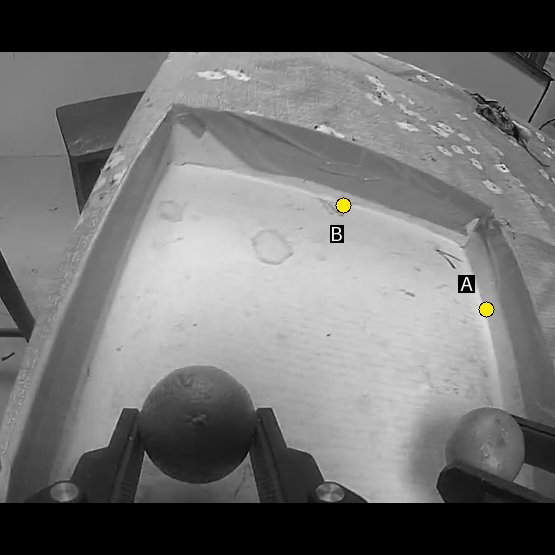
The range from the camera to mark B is 0.246 meters.
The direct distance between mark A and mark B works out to 0.119 meters.
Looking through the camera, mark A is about 0.231 meters away.
